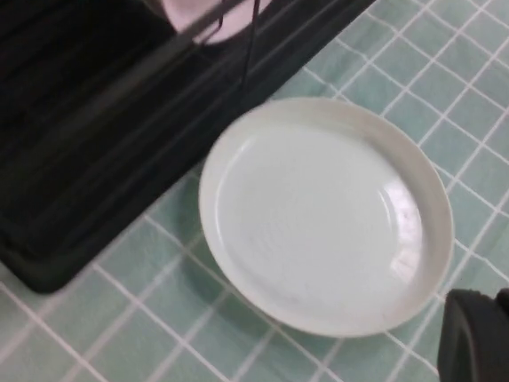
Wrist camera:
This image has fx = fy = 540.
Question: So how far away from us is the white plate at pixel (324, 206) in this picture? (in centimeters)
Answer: It's 40.6 cm away.

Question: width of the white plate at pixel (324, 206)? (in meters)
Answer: My estimate is 0.187 m.

